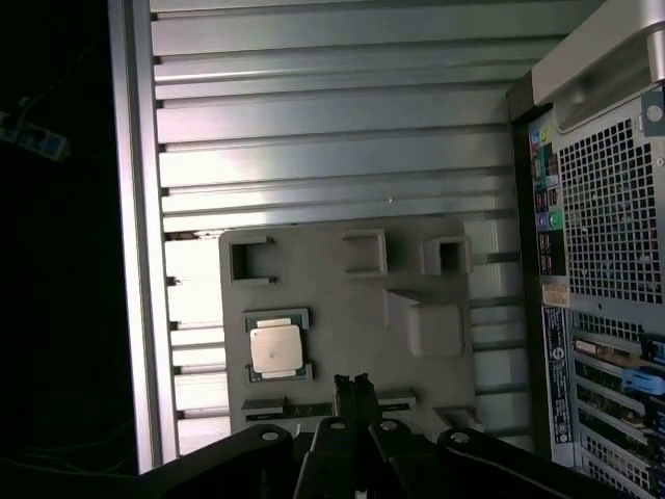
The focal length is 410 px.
the camera and the grey fixture plate at (343, 300) less than 66 cm apart?
Answer:
Yes
From the viewpoint of this shot, is the point at (377, 246) under 60 cm away?
Answer:
Yes
What distance is the cpu at (276, 347) from the camera at (centimetres)? Digits only.
Answer:
34.5
Can you tell how far the point at (302, 210) is from the camera (centimetres)? Digits only.
Answer:
36.8
Is the point at (426, 257) in excess of 60 cm from the lens?
Answer:
No
